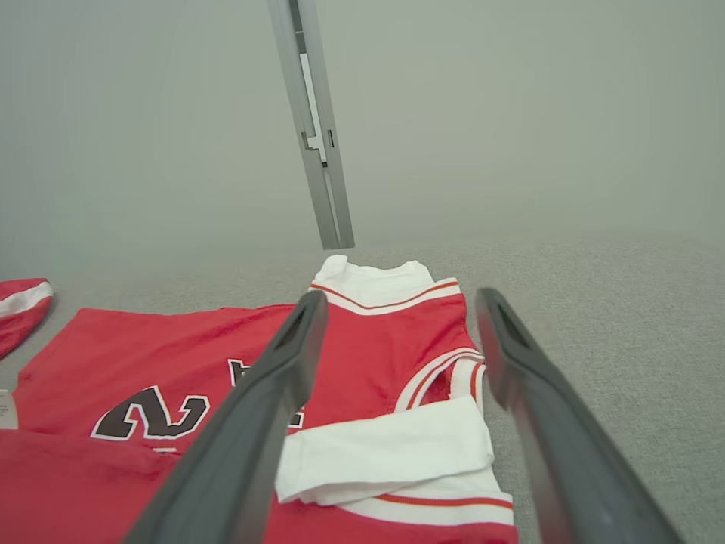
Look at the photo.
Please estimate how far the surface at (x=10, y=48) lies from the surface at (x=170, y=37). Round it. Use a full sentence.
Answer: A straight line from the surface at (x=10, y=48) to the surface at (x=170, y=37) would be 35 centimeters long.
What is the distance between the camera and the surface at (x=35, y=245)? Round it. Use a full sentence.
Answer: The camera sees the surface at (x=35, y=245) at a depth of 98 centimeters.
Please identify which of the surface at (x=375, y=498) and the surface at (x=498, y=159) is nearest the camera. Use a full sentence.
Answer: Looking at the surface at (x=375, y=498) and the surface at (x=498, y=159), what sits nearer the lens is the surface at (x=375, y=498).
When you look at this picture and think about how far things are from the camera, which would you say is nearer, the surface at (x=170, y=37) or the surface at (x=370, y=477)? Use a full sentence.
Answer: Of the two, the surface at (x=170, y=37) and the surface at (x=370, y=477), the one nearest the camera is the surface at (x=370, y=477).
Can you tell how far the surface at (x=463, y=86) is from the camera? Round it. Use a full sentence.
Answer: From the viewpoint of this photo, the surface at (x=463, y=86) is 69 centimeters away.
